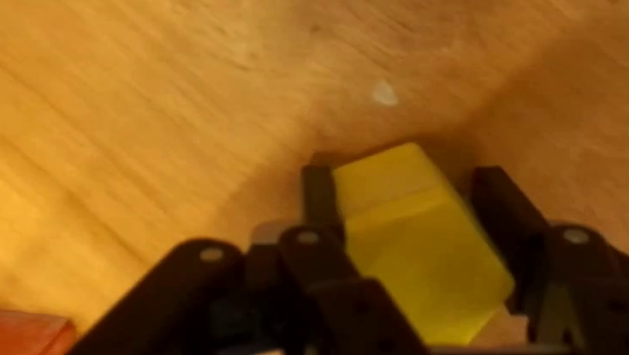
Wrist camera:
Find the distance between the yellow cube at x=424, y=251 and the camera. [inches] 5.6 inches
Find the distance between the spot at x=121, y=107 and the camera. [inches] 7.3 inches
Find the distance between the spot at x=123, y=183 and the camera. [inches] 7.6 inches
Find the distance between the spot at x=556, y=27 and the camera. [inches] 6.3 inches
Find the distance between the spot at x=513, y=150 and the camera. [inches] 6.8 inches
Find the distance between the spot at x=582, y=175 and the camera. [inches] 6.8 inches
